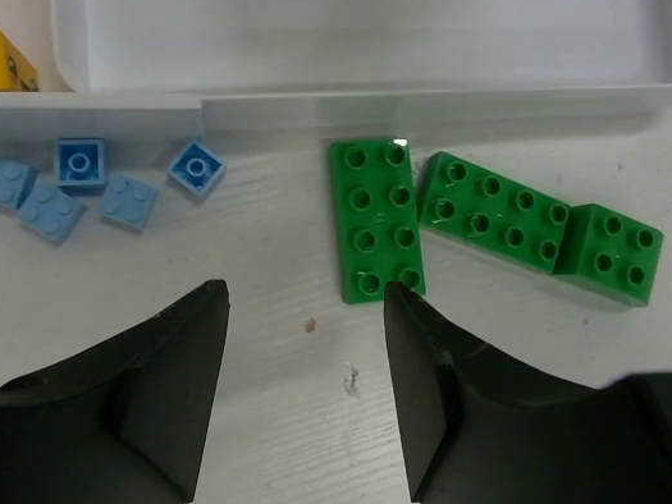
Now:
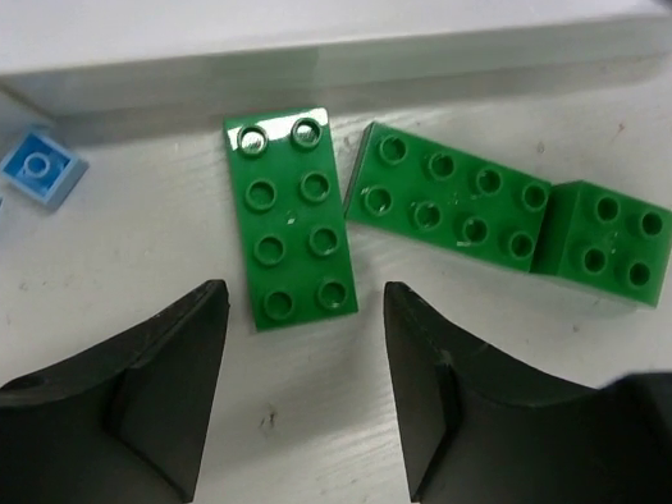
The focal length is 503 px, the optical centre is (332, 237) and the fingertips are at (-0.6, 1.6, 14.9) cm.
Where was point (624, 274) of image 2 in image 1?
[625, 274]
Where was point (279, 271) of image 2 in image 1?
[371, 258]
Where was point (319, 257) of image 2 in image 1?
[400, 250]
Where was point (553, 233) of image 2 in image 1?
[572, 242]
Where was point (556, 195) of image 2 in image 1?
[574, 214]
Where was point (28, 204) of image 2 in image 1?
[187, 196]
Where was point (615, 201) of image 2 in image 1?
[618, 220]
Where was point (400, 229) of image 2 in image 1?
[458, 233]
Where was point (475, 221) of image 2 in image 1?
[514, 230]
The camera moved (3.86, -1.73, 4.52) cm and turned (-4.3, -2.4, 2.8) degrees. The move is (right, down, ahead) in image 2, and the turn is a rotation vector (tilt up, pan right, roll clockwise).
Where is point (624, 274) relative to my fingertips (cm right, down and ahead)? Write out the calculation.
Same point in image 1: (625, 274)
Lens distortion: small
Corrected for the turn = (625, 274) rotated by (4.3, 2.4, -2.8) degrees = (654, 221)
Disparity in y = 221 - 274 = -53 px
Pixels from centre = 221 - 237 = -16 px
Depth = (focal length * move down - pixels from centre * move ahead) / disparity = (503 * (-1.73) - (-16) * 4.52) / (-53) = (-870.19 - (-72.32)) / (-53) = -797.87 / (-53) = 15.1 cm
Right of the camera = (x - centre x) * depth / focal length = (624 - 332) * 15.1 / 503 = 8.8 cm
Down from the camera = (y - centre y) * depth / focal length = (274 - 237) * 15.1 / 503 = 1.1 cm
From the fingertips = (right, down, depth) - fingertips = (8.8, 1.1, 15.1) - (-0.6, 1.6, 14.9) = (9.4, -0.5, 0.2) cm
If I closed now, would that point be between the fingertips? no
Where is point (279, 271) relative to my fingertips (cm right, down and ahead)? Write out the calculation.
Same point in image 1: (371, 258)
Lens distortion: small
Corrected for the turn = (371, 258) rotated by (4.3, 2.4, -2.8) degrees = (392, 218)
Disparity in x = 392 - 279 = 113 px
Pixels from centre = 392 - 332 = 60 px
Depth = (focal length * move right - pixels from centre * move ahead) / disparity = (503 * 3.86 - 60 * 4.52) / 113 = (1941.58 - 271.2) / 113 = 1670.38 / 113 = 14.8 cm
Right of the camera = (x - centre x) * depth / focal length = (279 - 332) * 14.8 / 503 = -1.6 cm
Down from the camera = (y - centre y) * depth / focal length = (271 - 237) * 14.8 / 503 = 1.0 cm
From the fingertips = (right, down, depth) - fingertips = (-1.6, 1.0, 14.8) - (-0.6, 1.6, 14.9) = (-1.0, -0.6, -0.1) cm
If I closed now, would that point be between the fingertips? yes
